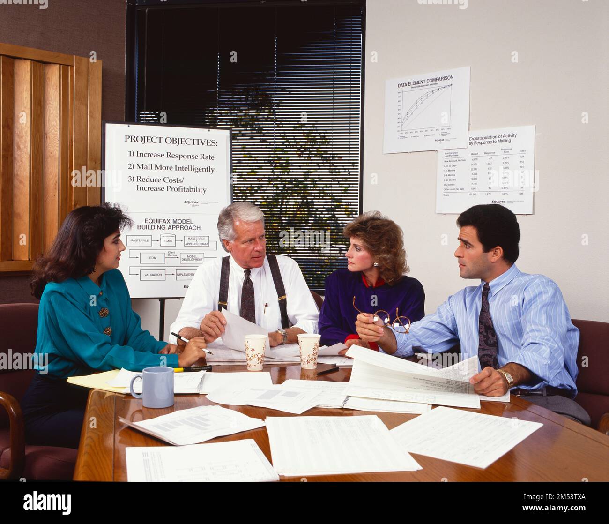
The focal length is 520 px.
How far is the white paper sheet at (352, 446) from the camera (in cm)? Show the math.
Edge pixels: (272, 465), (416, 461)
Physical span: about 29.1 cm
Apparent span = sqrt((416 - 272)^2 + (465 - 461)^2) = 144 px
Depth = focal length * physical span / apparent span = 520 * 29.1 / 144 = 105.1 cm
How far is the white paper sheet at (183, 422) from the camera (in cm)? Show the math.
Edge pixels: (120, 418), (264, 425)
Physical span: about 32.4 cm
Apparent span = sqrt((264 - 120)^2 + (425 - 418)^2) = 144 px
Depth = focal length * physical span / apparent span = 520 * 32.4 / 144 = 117.0 cm
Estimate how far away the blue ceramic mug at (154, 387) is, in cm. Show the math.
Edge pixels: (129, 387), (174, 387)
Physical span: about 11.4 cm
Apparent span = 174 - 129 = 45 px
Depth = focal length * physical span / apparent span = 520 * 11.4 / 45 = 131.7 cm
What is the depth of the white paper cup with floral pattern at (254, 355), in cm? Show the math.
Edge pixels: (255, 334), (255, 371)
Physical span: about 12.4 cm
Apparent span = 371 - 334 = 37 px
Depth = focal length * physical span / apparent span = 520 * 12.4 / 37 = 174.3 cm
